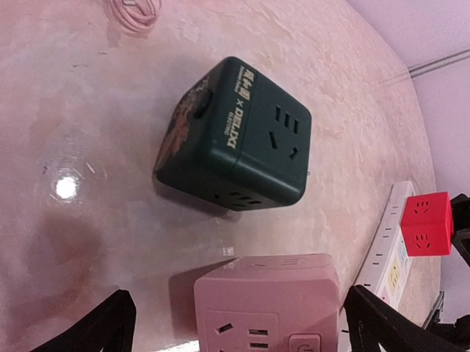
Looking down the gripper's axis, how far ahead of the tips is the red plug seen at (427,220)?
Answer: Around 12.8 cm to go.
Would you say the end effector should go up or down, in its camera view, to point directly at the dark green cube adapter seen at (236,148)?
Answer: The gripper should go up.
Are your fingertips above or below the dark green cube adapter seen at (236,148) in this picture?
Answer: In the picture, the fingertips are below the dark green cube adapter seen at (236,148).
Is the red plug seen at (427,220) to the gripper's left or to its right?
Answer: Right.
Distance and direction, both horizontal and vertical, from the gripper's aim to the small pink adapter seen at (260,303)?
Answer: Needs 0.8 cm right and 0.6 cm up to point at the small pink adapter seen at (260,303).
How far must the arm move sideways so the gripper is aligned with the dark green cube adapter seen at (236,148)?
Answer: I'd say 0.1 cm left.
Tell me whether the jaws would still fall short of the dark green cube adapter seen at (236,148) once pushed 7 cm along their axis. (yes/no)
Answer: no
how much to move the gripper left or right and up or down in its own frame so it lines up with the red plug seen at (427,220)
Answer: In the gripper's frame, pointing the fingers straight at the red plug seen at (427,220) calls for a shift of 21.8 cm right and 6.3 cm down.
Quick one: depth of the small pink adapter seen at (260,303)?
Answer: It's 8.8 cm away.
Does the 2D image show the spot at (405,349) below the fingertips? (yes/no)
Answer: Yes.
